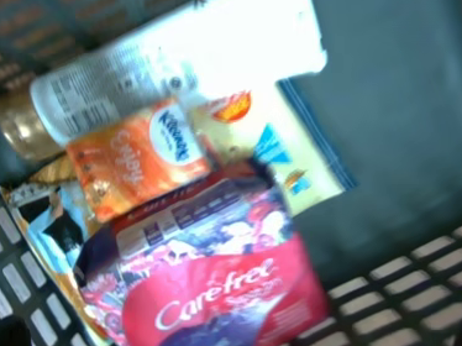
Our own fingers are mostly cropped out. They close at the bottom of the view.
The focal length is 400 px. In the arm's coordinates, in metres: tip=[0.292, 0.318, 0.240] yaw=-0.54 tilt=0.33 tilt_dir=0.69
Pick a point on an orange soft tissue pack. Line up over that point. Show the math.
Orange soft tissue pack: pixel (138, 158)
Where the gripper would land: (206, 226)
Gap right in the image ≈ -0.039 m
Gap up in the image ≈ 0.035 m
Image right, in the arm's axes = (cos(yaw), sin(yaw)) = (cos(-0.54), sin(-0.54)) = (0.858, -0.514)
Image up, in the arm's axes = (-sin(yaw), cos(yaw)) = (0.514, 0.858)
Move = gap right × image right + gap up × image up = -0.039 × (0.858, -0.514) + 0.035 × (0.514, 0.858) = (-0.015, 0.050) m
Target = tip + move = (0.292, 0.318) + (-0.015, 0.050) = (0.277, 0.368) m
Length of the move = √((-0.015)² + 0.050²) = 0.052 m
Lined up before moving (within 0.02 m)? 0.052 ≥ 0.02, so no
